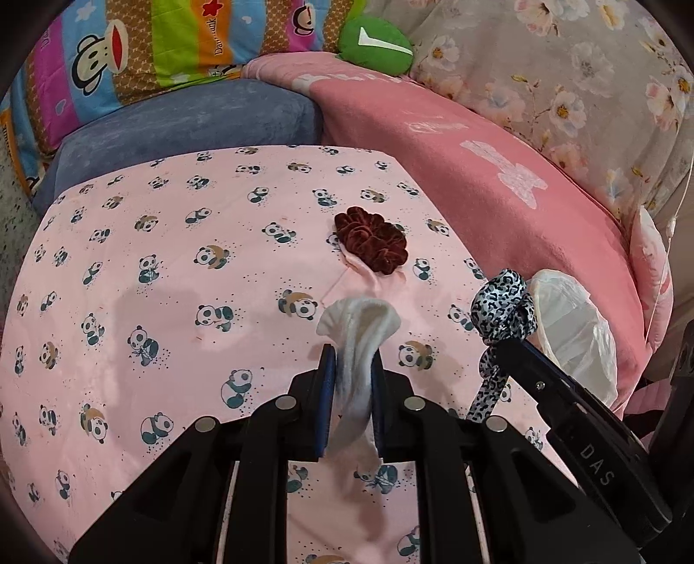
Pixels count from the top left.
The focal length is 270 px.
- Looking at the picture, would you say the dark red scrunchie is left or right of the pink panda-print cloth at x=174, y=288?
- right
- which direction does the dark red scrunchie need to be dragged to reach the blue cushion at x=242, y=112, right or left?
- left
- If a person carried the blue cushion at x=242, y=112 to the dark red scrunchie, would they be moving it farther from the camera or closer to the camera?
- closer
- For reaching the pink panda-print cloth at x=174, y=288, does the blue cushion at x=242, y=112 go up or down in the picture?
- down
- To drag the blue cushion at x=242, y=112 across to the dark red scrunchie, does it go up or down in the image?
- down
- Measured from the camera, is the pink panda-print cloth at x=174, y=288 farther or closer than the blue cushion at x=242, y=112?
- closer
